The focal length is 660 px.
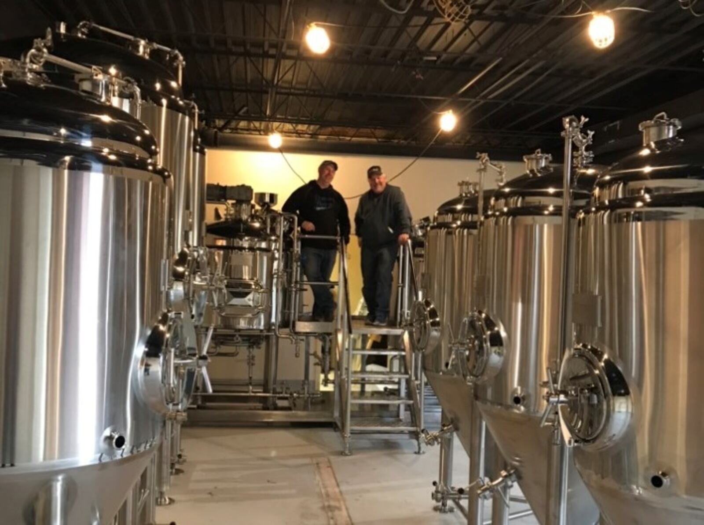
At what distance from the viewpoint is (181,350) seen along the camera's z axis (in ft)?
6.37

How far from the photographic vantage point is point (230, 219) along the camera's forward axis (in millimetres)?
6066

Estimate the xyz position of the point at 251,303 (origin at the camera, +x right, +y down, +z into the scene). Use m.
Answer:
(-0.87, 0.35, 5.68)

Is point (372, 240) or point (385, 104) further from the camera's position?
point (385, 104)

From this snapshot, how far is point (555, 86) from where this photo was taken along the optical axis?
24.6 feet

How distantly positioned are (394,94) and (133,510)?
5613 mm

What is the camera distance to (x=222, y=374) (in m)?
8.13

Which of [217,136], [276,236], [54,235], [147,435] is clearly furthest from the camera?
[217,136]

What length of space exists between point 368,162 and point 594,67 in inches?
133

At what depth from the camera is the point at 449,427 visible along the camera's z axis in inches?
147

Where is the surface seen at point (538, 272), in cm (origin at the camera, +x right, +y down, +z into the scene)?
(69, 4, 246)

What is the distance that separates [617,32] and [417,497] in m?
4.04

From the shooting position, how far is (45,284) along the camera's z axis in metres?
1.46

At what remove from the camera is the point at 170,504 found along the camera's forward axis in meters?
4.04

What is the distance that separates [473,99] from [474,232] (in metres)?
4.36

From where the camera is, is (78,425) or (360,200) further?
(360,200)

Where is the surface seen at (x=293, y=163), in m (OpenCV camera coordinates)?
(-0.79, -1.32, 8.87)

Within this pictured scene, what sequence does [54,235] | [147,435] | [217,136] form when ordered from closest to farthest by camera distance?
[54,235] < [147,435] < [217,136]

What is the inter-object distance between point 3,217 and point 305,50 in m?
5.63

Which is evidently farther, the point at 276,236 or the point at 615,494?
the point at 276,236

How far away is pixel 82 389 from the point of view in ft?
4.99

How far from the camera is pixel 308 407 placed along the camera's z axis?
254 inches

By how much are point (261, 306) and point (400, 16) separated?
107 inches
